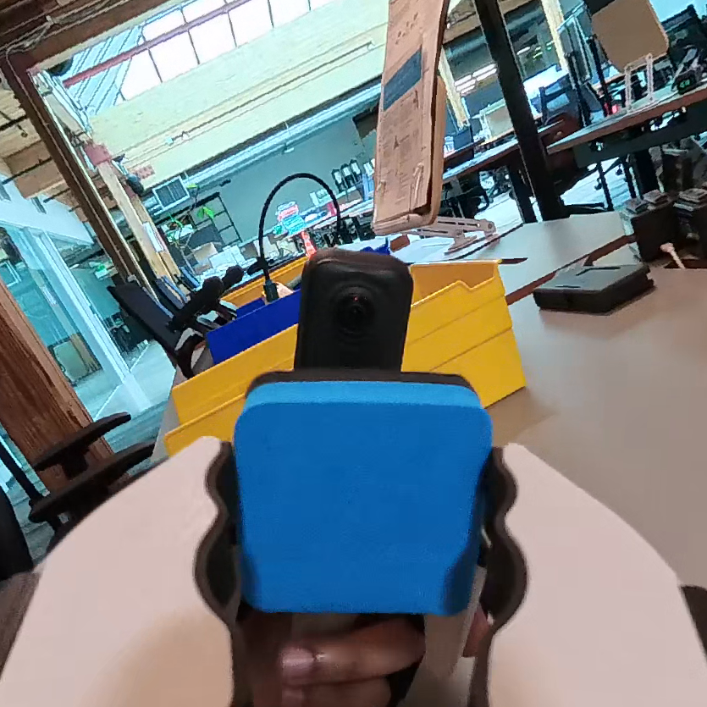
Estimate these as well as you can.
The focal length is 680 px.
the point at (368, 331) camera range - 28.5cm
range to the point at (339, 668) - 20.9cm
the point at (494, 578) z distance from camera - 9.9cm
more distant of the point at (325, 559) / the point at (504, 665) - The point at (325, 559)
distance from camera to the point at (366, 483) - 13.3cm
